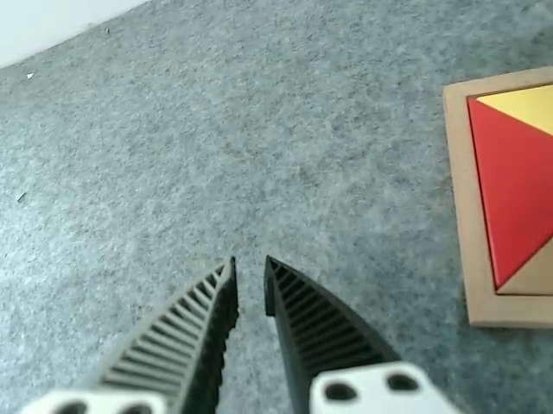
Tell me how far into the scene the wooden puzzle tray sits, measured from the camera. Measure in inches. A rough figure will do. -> About 7 inches from the camera.
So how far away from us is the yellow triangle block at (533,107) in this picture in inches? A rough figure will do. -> Its depth is about 7 inches.
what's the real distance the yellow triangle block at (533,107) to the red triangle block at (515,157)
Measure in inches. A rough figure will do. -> Close to 1 inch.
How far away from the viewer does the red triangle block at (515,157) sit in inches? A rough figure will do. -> Estimated at 7 inches.
